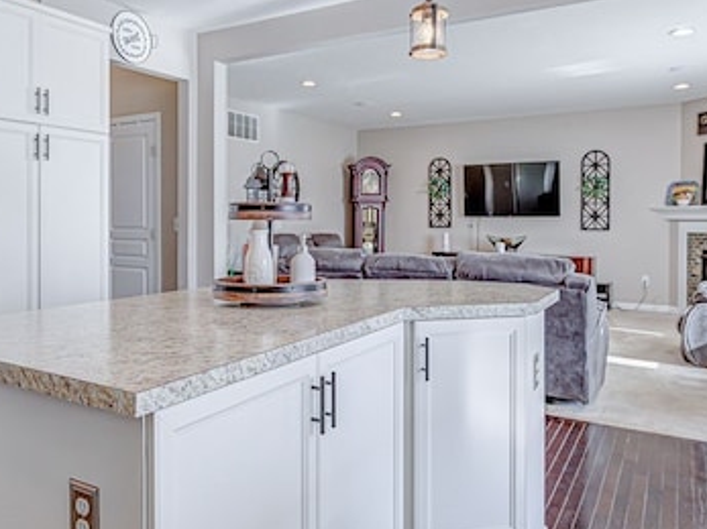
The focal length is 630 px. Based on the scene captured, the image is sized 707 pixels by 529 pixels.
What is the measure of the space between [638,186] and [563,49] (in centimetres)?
363

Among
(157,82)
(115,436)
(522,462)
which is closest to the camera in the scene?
(115,436)

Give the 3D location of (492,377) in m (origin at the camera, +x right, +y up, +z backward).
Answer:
(0.46, -0.37, -2.20)

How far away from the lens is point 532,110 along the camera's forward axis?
338 inches

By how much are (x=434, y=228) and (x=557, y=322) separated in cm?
582

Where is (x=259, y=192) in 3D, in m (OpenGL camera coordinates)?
(-1.12, 0.86, -7.34)

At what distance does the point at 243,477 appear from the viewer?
53.7 inches

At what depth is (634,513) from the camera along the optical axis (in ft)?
9.08

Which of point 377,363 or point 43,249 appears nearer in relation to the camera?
point 377,363

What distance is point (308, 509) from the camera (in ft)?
5.25

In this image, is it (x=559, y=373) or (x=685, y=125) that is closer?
(x=559, y=373)

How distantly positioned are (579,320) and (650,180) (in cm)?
519

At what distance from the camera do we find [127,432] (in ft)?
3.61

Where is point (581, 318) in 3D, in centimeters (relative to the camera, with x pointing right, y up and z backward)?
(138, -32, -403)

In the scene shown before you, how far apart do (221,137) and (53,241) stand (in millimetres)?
1948

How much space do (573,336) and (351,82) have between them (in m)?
3.74

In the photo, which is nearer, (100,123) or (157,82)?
(100,123)

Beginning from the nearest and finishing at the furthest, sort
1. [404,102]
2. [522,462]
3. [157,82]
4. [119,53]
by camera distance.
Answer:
[522,462] → [119,53] → [157,82] → [404,102]

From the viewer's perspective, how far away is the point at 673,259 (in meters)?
8.24

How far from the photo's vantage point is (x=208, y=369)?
1.20 m

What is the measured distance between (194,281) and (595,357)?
2941 mm

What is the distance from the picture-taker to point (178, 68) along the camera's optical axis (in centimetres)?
472

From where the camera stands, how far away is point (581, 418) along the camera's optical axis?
400 centimetres
